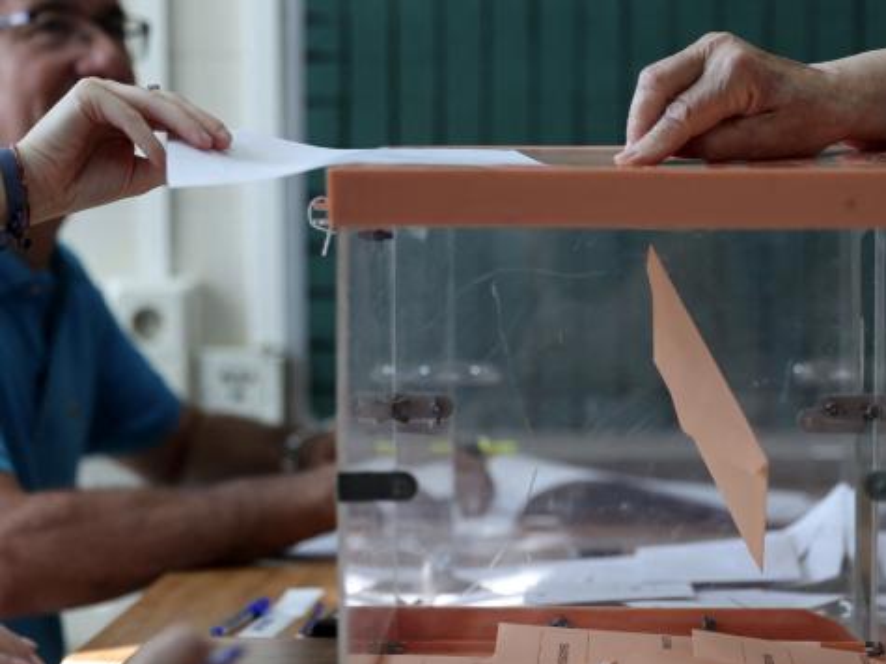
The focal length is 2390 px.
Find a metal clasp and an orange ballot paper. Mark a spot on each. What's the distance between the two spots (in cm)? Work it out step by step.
Metal clasp: at (862, 413), depth ~ 175.9 cm
Orange ballot paper: at (707, 411), depth ~ 164.2 cm
Difference in the image plane ~ 12.1 cm
Depth difference = 175.9 - 164.2 = 11.7 cm
Straight-line distance = sqrt(difference in the image plane**2 + depth difference**2) = sqrt(12.1**2 + 11.7**2) = 16.8 cm
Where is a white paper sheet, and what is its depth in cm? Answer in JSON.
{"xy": [306, 159], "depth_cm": 164.4}
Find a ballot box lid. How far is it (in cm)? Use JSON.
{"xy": [653, 193], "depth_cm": 148.8}
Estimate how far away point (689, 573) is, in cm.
201.8
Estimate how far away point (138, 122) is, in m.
1.809
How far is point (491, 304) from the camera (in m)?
1.856
